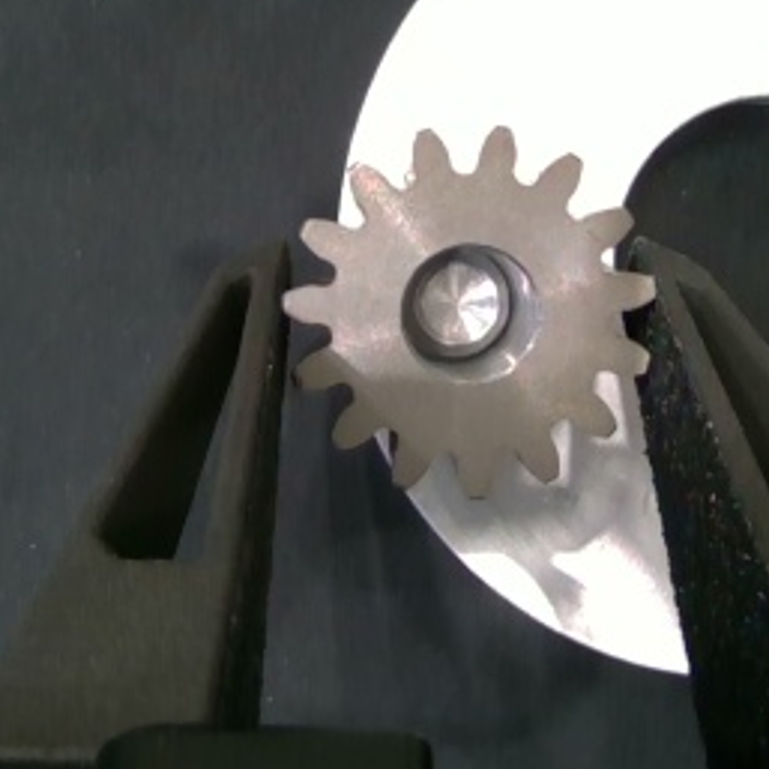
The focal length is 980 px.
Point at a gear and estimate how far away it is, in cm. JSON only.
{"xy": [471, 306], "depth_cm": 12.0}
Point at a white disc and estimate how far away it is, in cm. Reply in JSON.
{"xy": [602, 19], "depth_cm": 15.1}
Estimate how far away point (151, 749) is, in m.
0.062
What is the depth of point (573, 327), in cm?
10.8
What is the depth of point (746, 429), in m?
0.098
